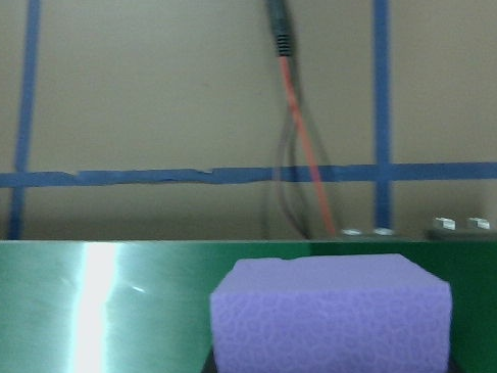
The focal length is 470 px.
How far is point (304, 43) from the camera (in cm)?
29.3
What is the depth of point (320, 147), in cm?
28.4
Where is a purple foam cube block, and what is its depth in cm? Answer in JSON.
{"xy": [337, 340], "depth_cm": 11.7}
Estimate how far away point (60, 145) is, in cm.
31.0
